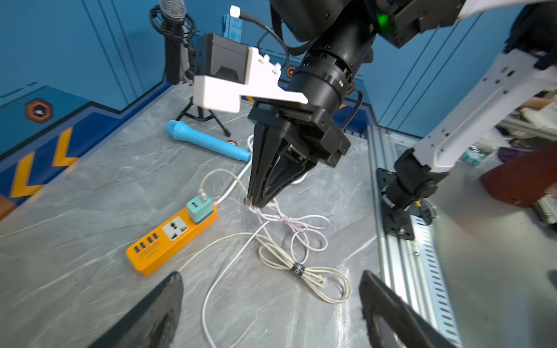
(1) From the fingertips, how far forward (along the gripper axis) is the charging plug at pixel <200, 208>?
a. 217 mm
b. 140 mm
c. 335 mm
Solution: a
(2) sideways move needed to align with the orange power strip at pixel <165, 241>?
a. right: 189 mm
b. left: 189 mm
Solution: b
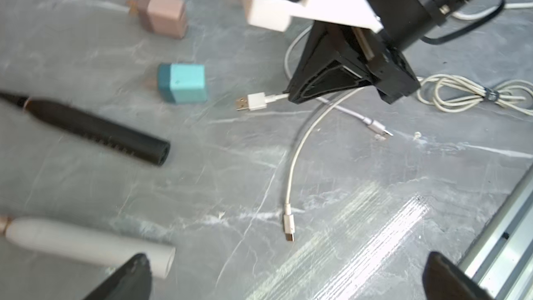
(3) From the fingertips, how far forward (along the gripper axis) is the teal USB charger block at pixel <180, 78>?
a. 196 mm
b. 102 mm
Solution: a
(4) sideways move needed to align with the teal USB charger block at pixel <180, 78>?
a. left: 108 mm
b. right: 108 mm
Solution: a
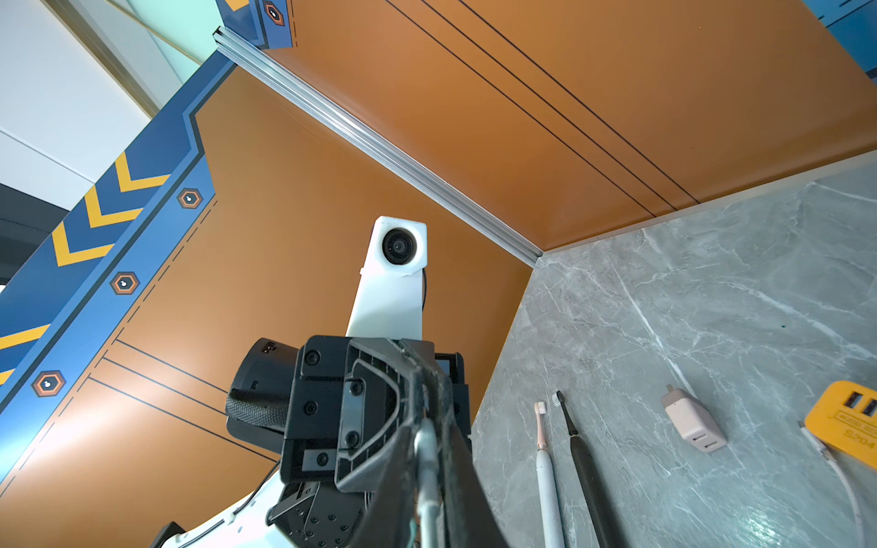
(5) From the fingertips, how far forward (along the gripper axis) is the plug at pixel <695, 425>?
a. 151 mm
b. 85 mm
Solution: a
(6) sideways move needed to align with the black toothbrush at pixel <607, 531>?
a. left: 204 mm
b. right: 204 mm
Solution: b
